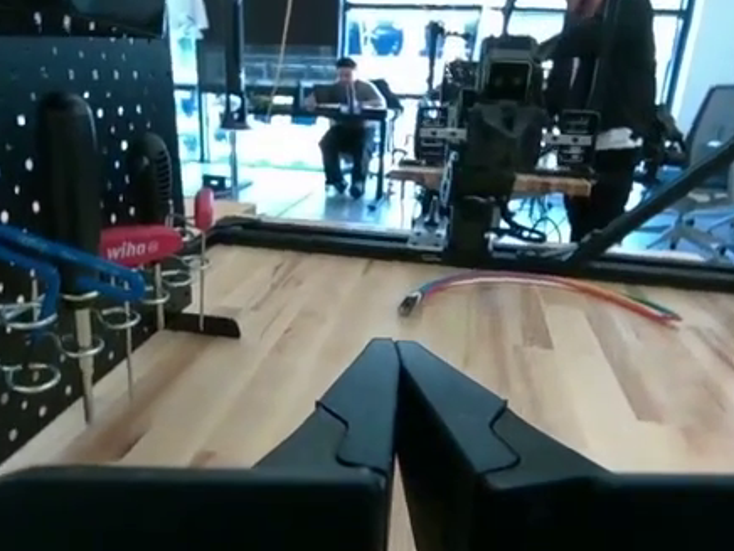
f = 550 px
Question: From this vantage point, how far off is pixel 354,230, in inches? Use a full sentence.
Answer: The depth of pixel 354,230 is 29.3 in.

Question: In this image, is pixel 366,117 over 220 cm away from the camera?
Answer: Yep

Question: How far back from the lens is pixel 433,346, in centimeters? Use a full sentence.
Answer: From the viewpoint of this photo, pixel 433,346 is 46.9 cm away.

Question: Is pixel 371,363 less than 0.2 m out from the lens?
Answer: Yep

